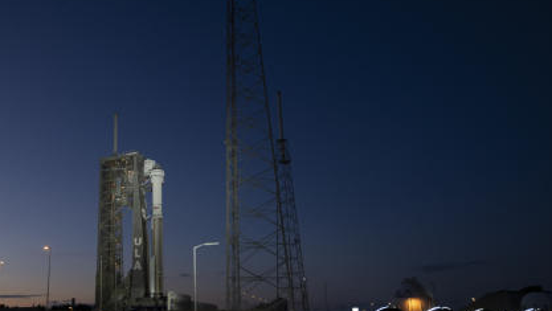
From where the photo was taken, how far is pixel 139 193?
72.4 metres

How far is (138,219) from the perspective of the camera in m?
71.8

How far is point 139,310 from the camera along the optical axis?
221 ft

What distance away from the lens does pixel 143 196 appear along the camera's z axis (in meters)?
73.8

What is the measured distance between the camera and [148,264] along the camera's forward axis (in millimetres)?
71832

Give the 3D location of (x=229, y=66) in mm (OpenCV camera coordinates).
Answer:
(-6046, -10991, 69410)

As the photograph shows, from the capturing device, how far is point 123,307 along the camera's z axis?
70.6 m

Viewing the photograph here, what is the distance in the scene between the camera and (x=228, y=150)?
6662 cm

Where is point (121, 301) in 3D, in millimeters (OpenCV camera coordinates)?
(-21035, 19880, 70857)

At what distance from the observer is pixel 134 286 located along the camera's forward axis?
232 feet

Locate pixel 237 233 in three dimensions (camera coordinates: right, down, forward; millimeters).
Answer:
(-4714, 9445, 64945)

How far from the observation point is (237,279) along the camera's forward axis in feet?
210

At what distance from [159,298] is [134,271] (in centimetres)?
514
